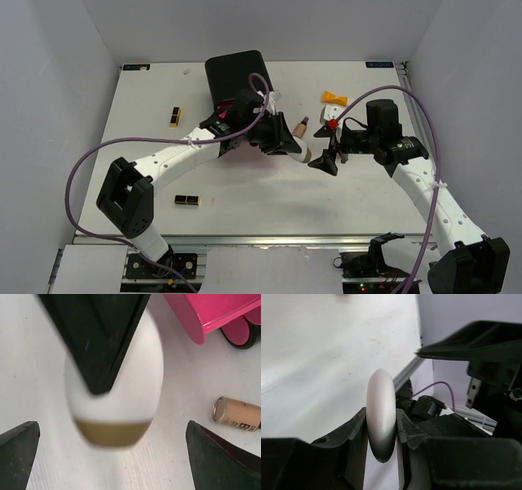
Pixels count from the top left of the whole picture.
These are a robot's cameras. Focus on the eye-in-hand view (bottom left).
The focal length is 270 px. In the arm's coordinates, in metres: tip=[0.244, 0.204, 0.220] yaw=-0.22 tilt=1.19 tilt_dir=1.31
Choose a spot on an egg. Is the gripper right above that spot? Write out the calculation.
Egg: at (116, 392)
Spot straight below the gripper: (109, 436)
Offset right in the picture ≈ 0.002 m
Offset up in the picture ≈ 0.024 m
Picture right, in the arm's axes = (cos(yaw), sin(yaw)) = (cos(-0.22), sin(-0.22)) = (0.976, -0.218)
Picture up, in the arm's axes = (-sin(yaw), cos(yaw)) = (0.218, 0.976)
Move = offset right × picture right + offset up × picture up = 0.002 × (0.976, -0.218) + 0.024 × (0.218, 0.976) = (0.007, 0.023) m
Target = tip + move = (0.244, 0.204) + (0.007, 0.023) = (0.251, 0.227) m
Length of the move = √(0.007² + 0.023²) = 0.024 m
Lined up (within 0.02 m)? 0.024 ≥ 0.02, so no
